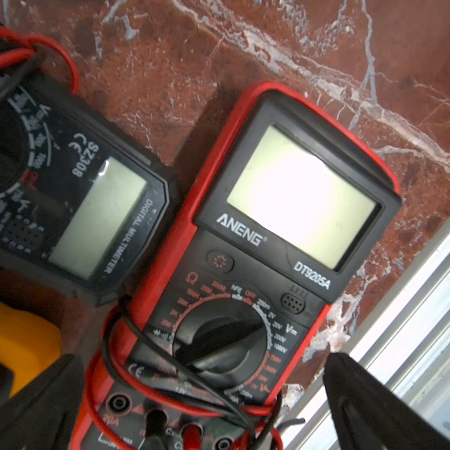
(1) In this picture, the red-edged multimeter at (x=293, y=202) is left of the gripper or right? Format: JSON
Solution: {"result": "right"}
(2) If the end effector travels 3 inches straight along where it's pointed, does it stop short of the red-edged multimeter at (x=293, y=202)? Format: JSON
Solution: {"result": false}
